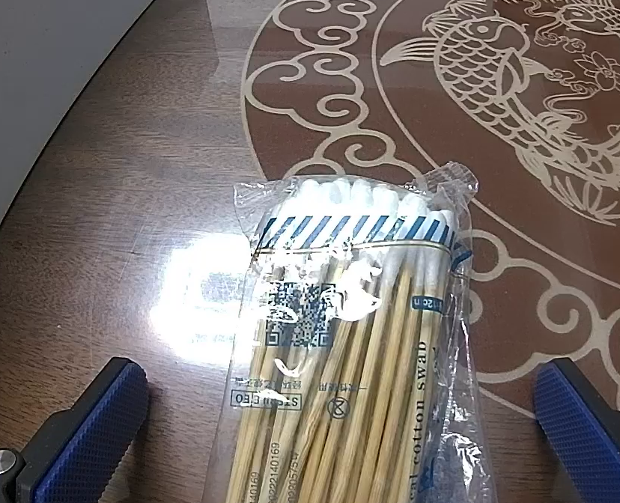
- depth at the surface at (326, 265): 10.6 centimeters
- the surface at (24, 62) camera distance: 14.3 centimeters
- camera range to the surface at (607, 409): 7.7 centimeters
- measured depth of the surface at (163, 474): 10.5 centimeters
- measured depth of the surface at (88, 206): 15.0 centimeters
